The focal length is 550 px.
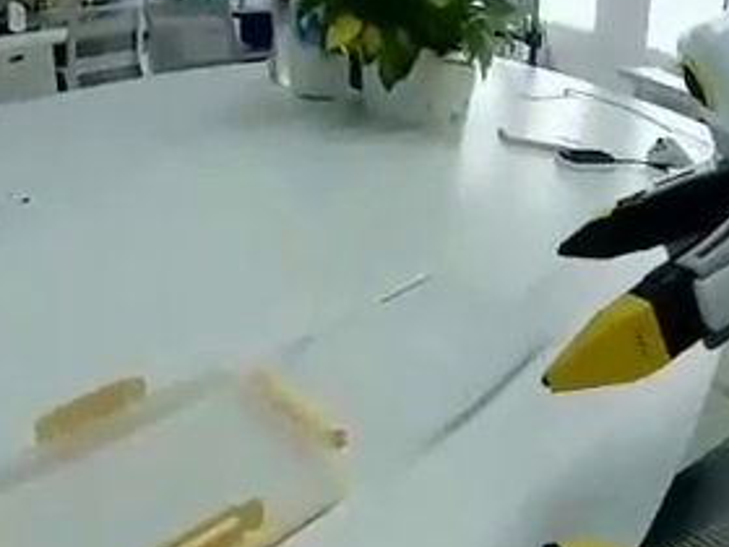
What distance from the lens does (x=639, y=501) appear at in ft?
0.849

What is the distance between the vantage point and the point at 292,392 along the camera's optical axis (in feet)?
0.987

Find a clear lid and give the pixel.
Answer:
(136, 522)

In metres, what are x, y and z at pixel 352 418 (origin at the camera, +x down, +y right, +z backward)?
(0.078, -0.005, -0.295)

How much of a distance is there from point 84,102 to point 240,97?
30.1 cm

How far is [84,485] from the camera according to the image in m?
0.224

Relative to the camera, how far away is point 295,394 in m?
0.299

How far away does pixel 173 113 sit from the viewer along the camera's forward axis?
33.15 inches

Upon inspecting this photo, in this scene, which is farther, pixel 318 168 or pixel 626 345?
pixel 318 168

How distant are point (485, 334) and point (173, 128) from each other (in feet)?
1.920

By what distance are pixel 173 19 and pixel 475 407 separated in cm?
324.6

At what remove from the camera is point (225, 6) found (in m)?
3.005

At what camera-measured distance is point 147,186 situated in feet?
1.816

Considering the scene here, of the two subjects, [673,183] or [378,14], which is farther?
[378,14]

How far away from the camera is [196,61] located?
302.9cm

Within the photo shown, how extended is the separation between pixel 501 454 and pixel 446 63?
0.637 metres

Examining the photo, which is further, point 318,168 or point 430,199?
point 318,168

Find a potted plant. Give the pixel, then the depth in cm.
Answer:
(391,11), 74.2 cm

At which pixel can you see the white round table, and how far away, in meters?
(58, 272), 0.386 meters

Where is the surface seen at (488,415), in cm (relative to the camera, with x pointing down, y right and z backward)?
(8.0, 7.4, -30.8)
